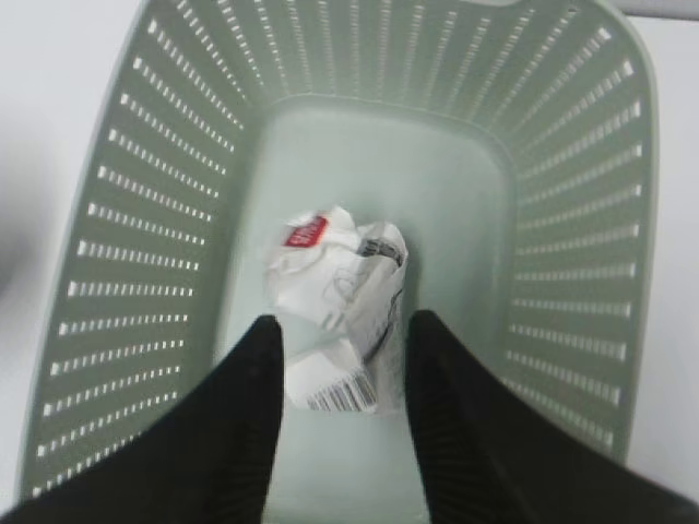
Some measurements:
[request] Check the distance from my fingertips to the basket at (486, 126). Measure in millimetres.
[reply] 138 mm
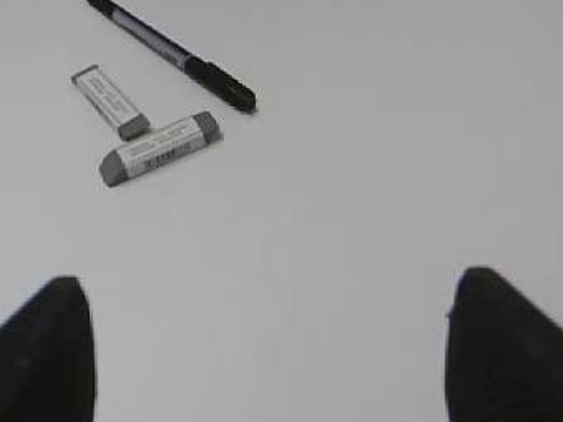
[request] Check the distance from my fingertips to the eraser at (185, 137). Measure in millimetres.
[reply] 309 mm
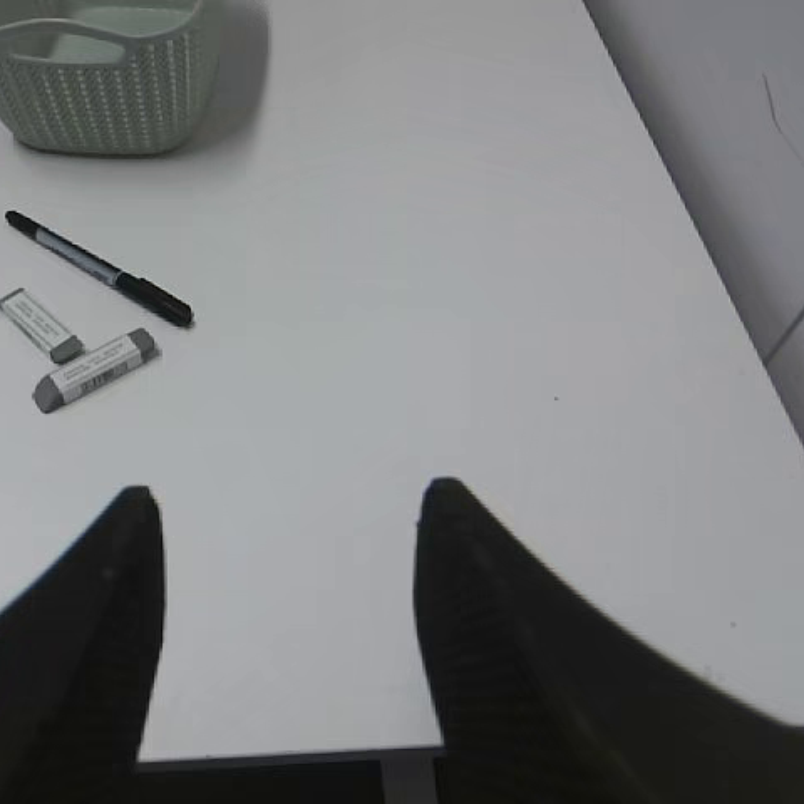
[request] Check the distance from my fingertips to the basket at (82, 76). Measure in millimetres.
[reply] 415 mm
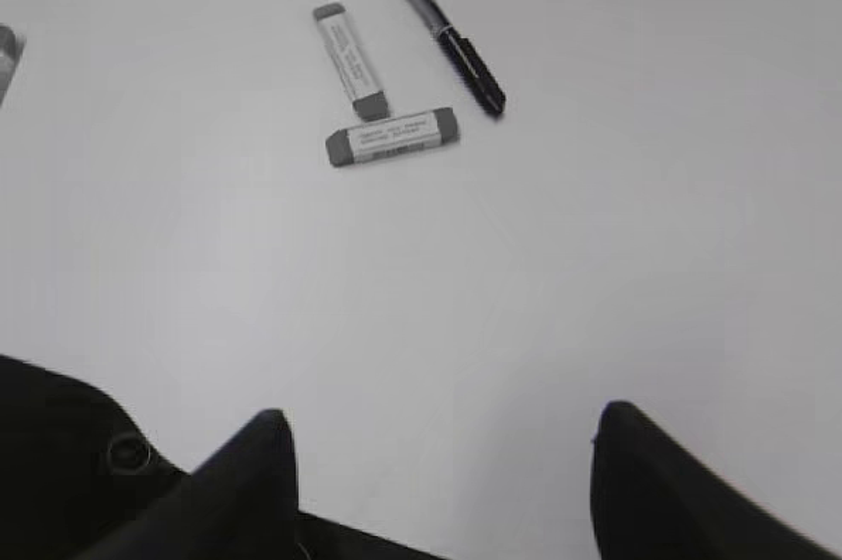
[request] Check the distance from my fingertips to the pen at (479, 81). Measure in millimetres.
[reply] 268 mm
